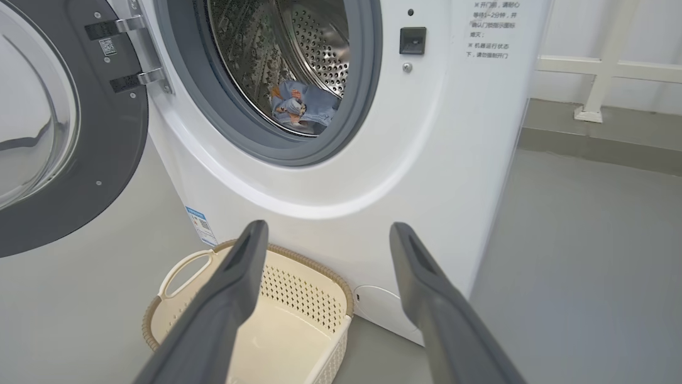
1. Please tell me the depth of the white railing at <608, 66> as seen from the camera.
A) 0.77 m
B) 0.39 m
A)
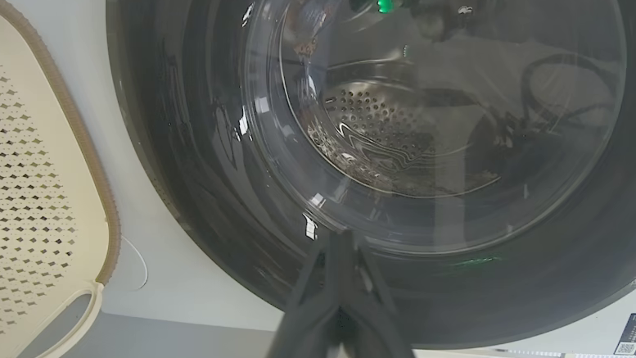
2. Please tell me the depth of point <570, 247> as seen from the camera.
A) 0.31 m
B) 0.18 m
A)
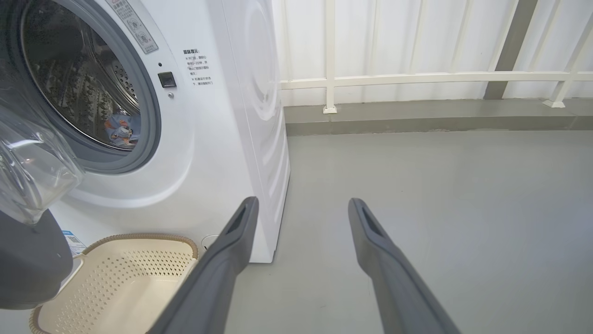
3. Please tell me the depth of the white railing at <416, 76> as seen from the camera.
A) 1.01 m
B) 0.14 m
C) 0.26 m
D) 0.52 m
A)
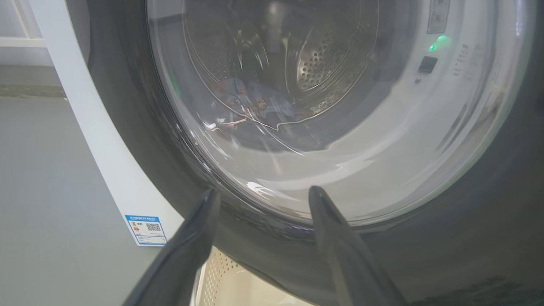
4. Please tell me the depth of the blue label at <146, 228> as seen from the camera.
A) 0.26 m
B) 0.08 m
C) 0.47 m
D) 0.14 m
C)
